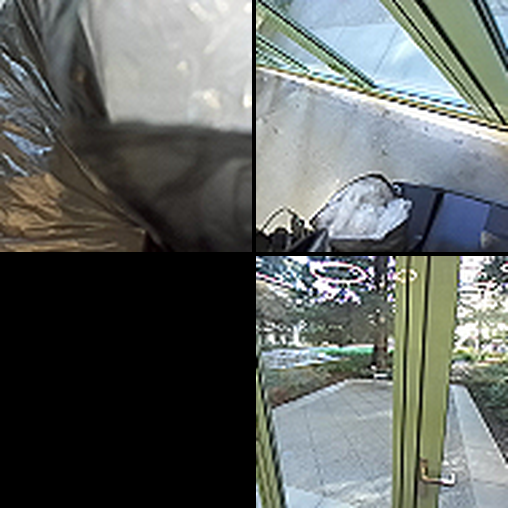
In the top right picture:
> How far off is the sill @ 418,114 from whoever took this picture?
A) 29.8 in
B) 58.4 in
B)
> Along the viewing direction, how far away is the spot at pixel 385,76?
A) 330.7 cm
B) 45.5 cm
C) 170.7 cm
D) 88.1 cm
C)
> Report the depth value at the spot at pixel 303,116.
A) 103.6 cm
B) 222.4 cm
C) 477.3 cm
B)
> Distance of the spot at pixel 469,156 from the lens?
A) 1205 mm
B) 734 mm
A)
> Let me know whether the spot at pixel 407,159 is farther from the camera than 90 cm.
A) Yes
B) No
A)
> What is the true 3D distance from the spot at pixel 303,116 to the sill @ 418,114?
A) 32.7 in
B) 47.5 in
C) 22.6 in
B)
